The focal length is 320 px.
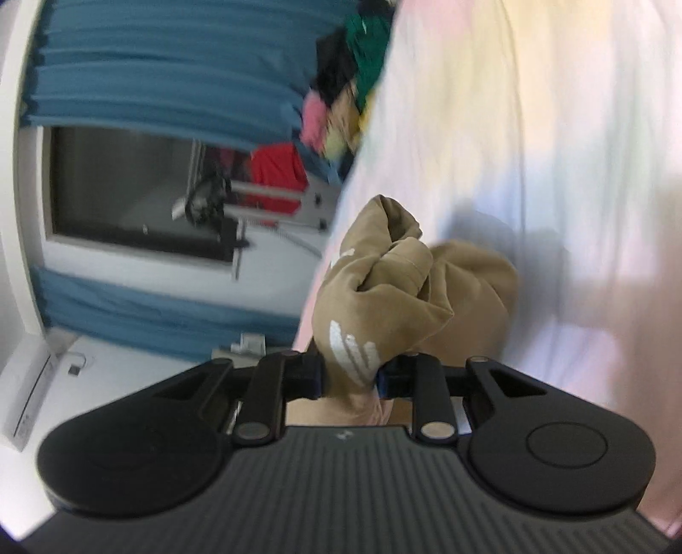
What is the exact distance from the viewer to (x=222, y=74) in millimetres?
1314

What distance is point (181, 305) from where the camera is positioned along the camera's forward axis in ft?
6.286

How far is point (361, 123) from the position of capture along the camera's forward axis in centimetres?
116.0

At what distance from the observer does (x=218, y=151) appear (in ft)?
5.559

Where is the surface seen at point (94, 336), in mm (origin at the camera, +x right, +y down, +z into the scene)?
(-1926, 543, 1802)

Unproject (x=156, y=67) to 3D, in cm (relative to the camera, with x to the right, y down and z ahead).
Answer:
(-98.3, -101.9, 117.3)

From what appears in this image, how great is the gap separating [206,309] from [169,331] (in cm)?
34.6

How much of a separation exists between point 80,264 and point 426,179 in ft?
7.714

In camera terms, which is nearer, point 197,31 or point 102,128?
point 197,31

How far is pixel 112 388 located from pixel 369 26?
247.2 cm

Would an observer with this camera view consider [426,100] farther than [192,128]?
No

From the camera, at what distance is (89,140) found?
4.562 feet

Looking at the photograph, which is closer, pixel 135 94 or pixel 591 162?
pixel 591 162

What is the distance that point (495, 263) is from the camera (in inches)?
6.74

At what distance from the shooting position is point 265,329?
6.958 ft

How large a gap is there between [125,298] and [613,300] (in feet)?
7.721

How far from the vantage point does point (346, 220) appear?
64.7 cm
